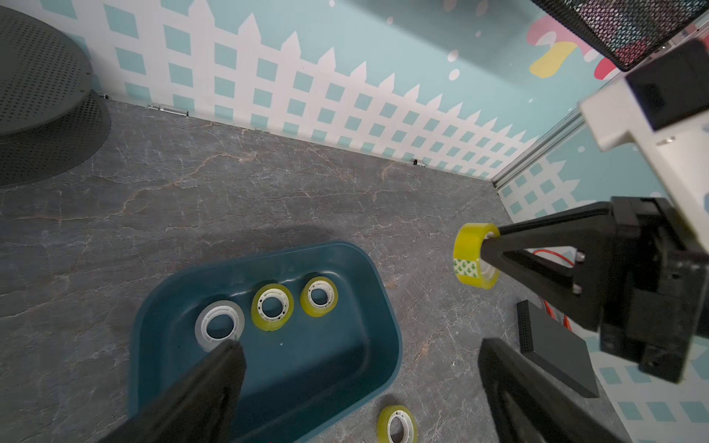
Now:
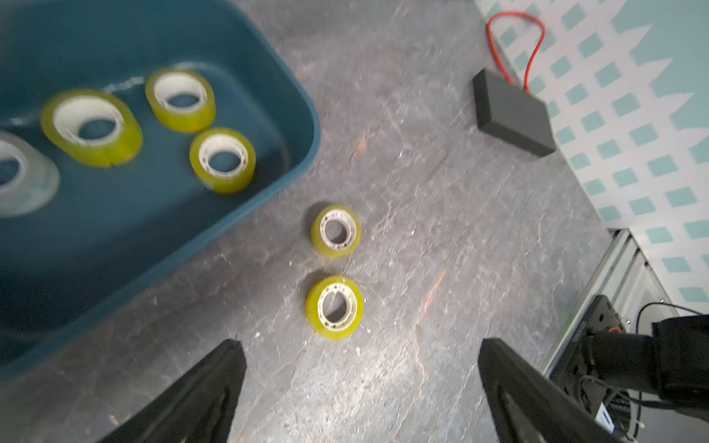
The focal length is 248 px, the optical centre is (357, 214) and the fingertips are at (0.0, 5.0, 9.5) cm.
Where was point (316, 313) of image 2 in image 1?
out of view
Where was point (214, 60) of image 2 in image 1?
[343, 273]
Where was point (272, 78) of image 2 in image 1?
[381, 303]
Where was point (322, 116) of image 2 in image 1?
[400, 320]
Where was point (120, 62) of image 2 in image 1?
[297, 269]
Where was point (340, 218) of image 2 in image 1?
[401, 417]
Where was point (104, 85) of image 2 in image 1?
[284, 280]
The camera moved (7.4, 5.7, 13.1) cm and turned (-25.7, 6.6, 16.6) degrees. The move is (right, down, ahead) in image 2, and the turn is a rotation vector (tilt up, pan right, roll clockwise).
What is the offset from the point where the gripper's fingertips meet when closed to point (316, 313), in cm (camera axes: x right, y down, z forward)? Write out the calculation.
Match in image 1: out of view, so can't triangulate
Estimated depth ≈ 20.3 cm
Right of the camera ≈ -3.3 cm
Down from the camera ≈ 7.6 cm
Offset = (right, down, depth) - fingertips = (-3.3, 7.6, 20.3) - (0.0, 5.0, 9.5) = (-3.3, 2.6, 10.8) cm
Between the fingers? no
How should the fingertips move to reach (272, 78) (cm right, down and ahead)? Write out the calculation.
Match in image 1: (381, 303)
Lens distortion: small, but non-square pixels can throw off triangulation
Estimated depth ≈ 20.7 cm
Right of the camera ≈ -7.1 cm
Down from the camera ≈ -10.7 cm
Offset = (right, down, depth) - fingertips = (-7.1, -10.7, 20.7) - (0.0, 5.0, 9.5) = (-7.1, -15.7, 11.2) cm
Between the fingers? no
